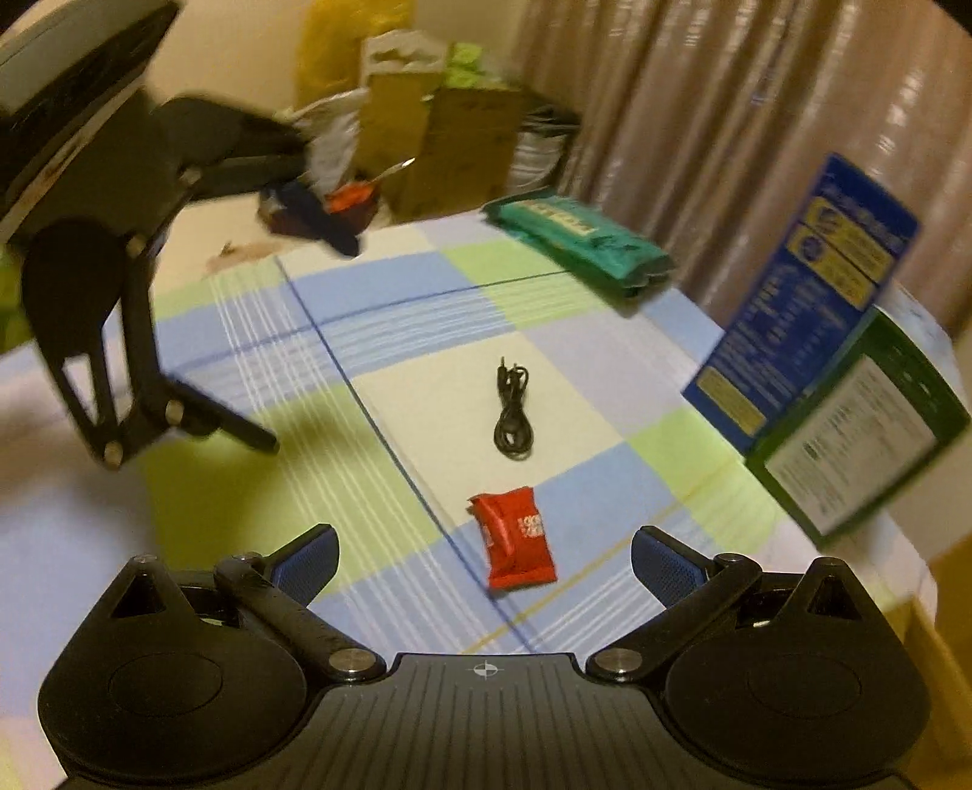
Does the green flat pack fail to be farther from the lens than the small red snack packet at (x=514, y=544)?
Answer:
no
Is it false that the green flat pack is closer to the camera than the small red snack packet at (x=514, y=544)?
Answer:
yes
